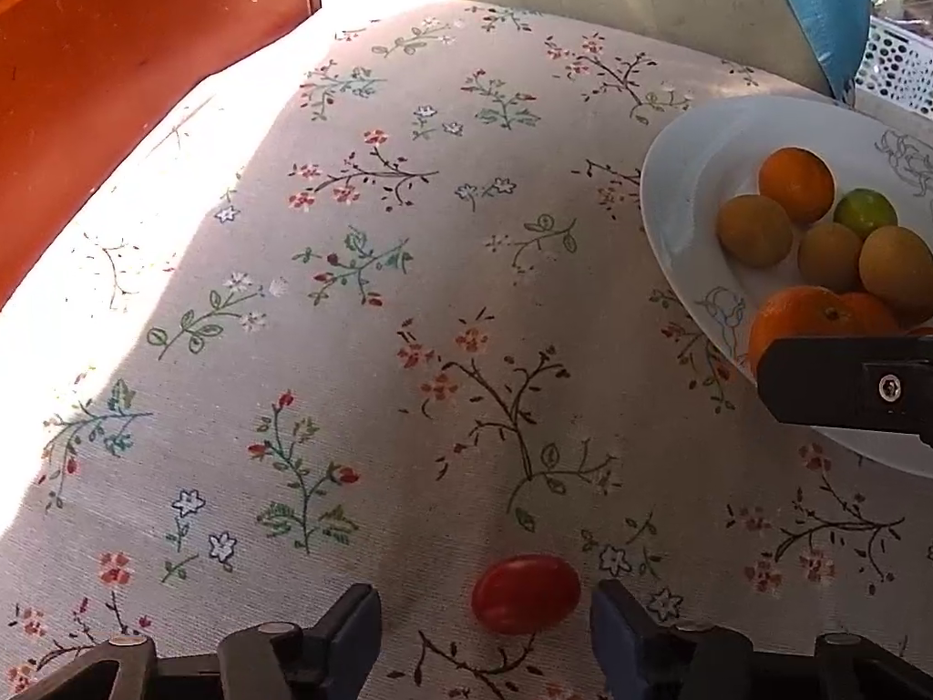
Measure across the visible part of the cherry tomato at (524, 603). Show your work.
Physical size ≈ 1.9 cm
Edges: (524, 555), (524, 633)
Apparent size = 633 - 555 = 78 px
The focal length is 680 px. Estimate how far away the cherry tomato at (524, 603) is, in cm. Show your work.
Depth = focal length · physical size / apparent size = 680 · 1.9 / 78 = 16.6 cm
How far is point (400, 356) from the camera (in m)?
0.216
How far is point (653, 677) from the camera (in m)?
0.100
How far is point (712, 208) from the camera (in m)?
0.243
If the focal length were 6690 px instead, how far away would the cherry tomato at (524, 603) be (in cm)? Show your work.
Depth = focal length · physical size / apparent size = 6690 · 1.9 / 78 = 163.0 cm
